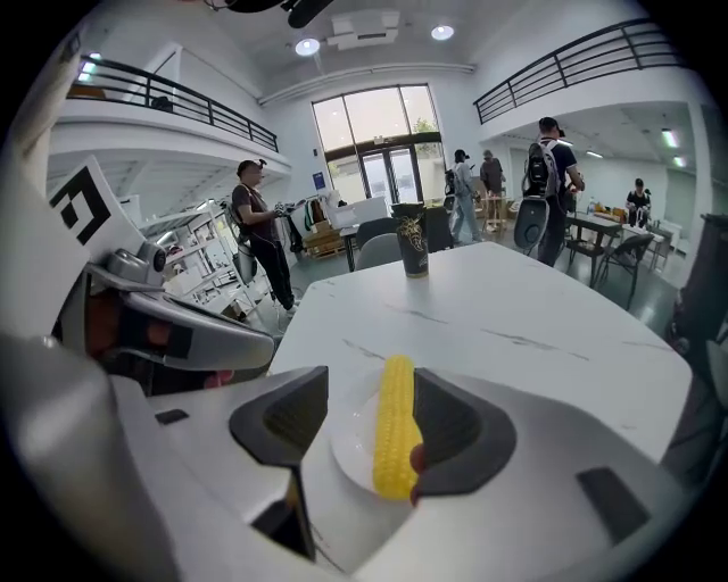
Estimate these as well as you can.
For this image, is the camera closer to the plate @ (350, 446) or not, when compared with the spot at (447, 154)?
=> yes
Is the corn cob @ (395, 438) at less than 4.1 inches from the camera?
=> no
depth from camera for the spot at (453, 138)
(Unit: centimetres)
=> roughly 354.4 centimetres
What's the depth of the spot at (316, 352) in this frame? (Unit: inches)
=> roughly 11.5 inches
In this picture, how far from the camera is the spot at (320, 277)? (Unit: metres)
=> roughly 3.027 metres
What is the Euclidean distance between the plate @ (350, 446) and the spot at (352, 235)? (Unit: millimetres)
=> roughly 1544 millimetres
